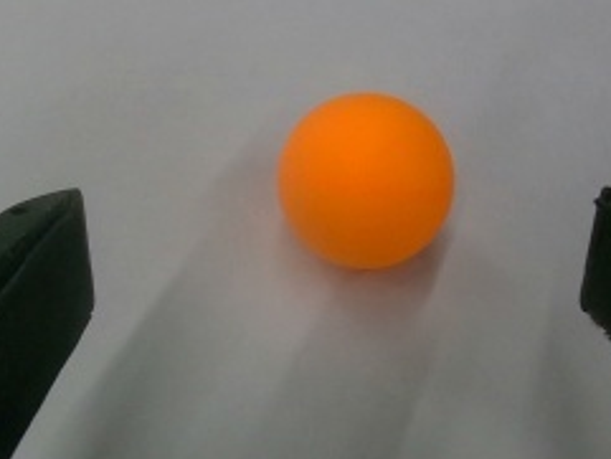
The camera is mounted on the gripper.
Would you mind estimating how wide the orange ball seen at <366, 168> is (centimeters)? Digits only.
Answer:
4
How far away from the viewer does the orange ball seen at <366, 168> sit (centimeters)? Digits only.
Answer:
11
